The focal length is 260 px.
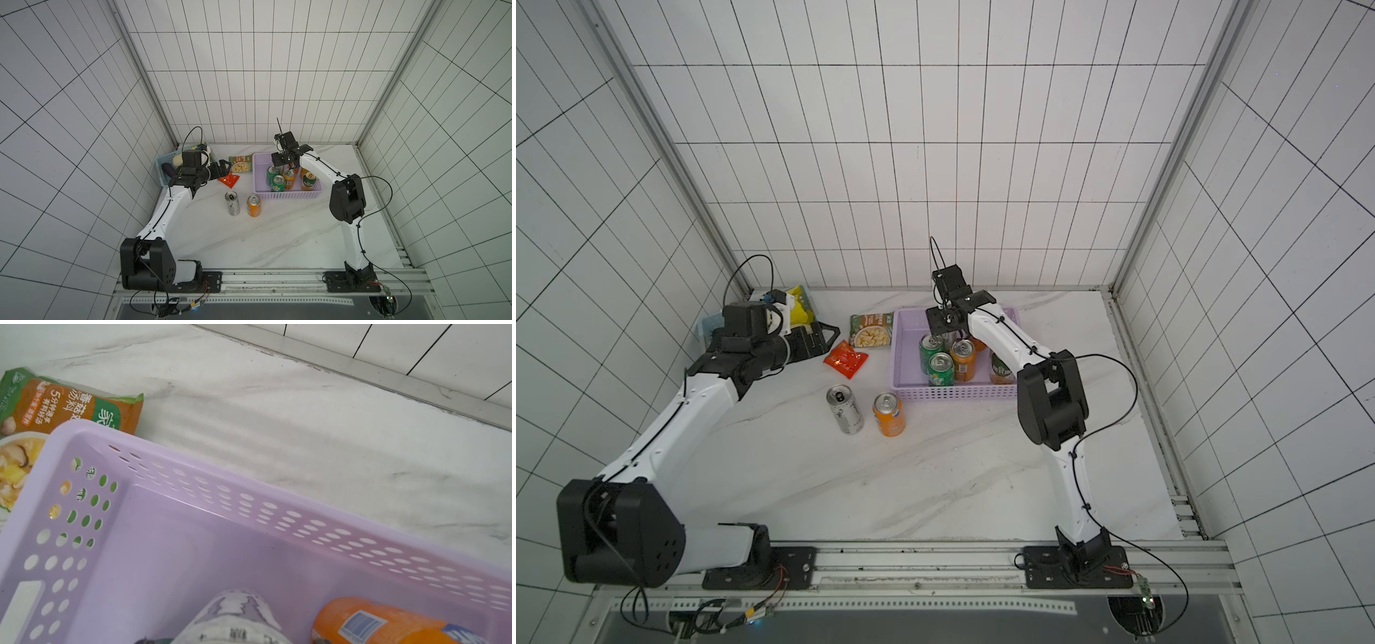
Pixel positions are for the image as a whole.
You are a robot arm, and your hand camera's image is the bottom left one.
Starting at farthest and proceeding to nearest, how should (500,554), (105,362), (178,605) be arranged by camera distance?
(105,362) → (500,554) → (178,605)

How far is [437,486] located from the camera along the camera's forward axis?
9.46 inches

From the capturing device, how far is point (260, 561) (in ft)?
0.68

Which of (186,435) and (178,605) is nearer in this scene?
(178,605)

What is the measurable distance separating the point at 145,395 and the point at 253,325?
0.14 m

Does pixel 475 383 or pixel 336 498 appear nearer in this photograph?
pixel 336 498

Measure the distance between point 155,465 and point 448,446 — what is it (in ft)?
0.84

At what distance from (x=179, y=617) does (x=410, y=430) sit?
10.08 inches

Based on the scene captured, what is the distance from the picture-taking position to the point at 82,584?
0.19 metres

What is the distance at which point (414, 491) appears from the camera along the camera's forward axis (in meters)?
0.24

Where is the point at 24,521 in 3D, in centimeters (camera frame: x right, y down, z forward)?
(-12.5, 1.9, 12.6)

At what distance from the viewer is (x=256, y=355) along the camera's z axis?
26.9 cm

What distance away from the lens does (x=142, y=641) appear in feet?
0.28

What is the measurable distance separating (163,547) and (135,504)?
4.3 cm

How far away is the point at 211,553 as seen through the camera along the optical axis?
205mm

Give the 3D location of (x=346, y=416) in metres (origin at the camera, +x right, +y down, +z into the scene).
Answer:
(0.084, -0.058, 0.256)

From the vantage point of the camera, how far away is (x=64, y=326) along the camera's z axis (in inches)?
10.43

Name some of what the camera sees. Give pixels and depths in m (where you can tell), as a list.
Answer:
- orange can [392, 635]: 0.119 m
- silver-white can [234, 626]
